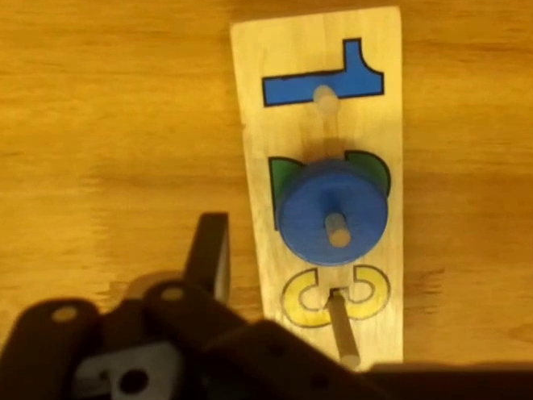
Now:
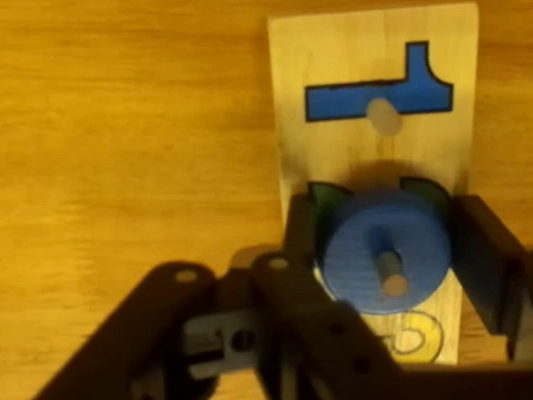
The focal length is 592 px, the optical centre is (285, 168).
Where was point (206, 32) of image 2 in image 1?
[205, 34]
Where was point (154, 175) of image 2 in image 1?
[160, 153]
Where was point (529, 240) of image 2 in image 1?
[475, 208]
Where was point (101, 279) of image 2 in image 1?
[114, 243]
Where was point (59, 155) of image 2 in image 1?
[81, 136]
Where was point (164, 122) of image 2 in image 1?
[169, 108]
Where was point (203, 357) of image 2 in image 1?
on the gripper
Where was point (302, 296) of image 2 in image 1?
on the gripper
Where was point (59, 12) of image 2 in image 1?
[83, 17]
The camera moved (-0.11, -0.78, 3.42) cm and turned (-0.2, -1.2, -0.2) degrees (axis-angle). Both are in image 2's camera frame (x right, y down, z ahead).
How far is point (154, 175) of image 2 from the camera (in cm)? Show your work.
In image 1: (160, 153)
Lens distortion: small
Corrected for the turn = (160, 153) rotated by (0.2, 1.2, 0.2) degrees = (173, 151)
Parallax in y = 151 - 175 = -24 px
Pixels from centre = 151 - 168 = -17 px
Depth = (focal length * move down - pixels from centre * move ahead) / parallax = (592 * (-0.78) - (-17) * 3.42) / (-24) = (-461.76 - (-58.14)) / (-24) = -403.62 / (-24) = 16.8 cm
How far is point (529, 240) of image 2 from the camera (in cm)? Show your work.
In image 1: (475, 208)
Lens distortion: small
Corrected for the turn = (475, 208) rotated by (0.2, 1.2, 0.2) degrees = (489, 207)
Parallax in x = 489 - 529 = -40 px
Pixels from centre = 489 - 285 = 204 px
Depth = (focal length * move right - pixels from centre * move ahead) / parallax = (592 * (-0.11) - 204 * 3.42) / (-40) = (-65.12 - 697.68) / (-40) = -762.8 / (-40) = 19.1 cm
